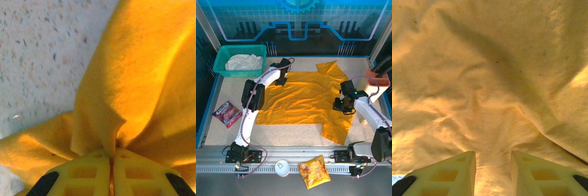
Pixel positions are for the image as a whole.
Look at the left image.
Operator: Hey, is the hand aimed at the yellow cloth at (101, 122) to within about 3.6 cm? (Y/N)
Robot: Y
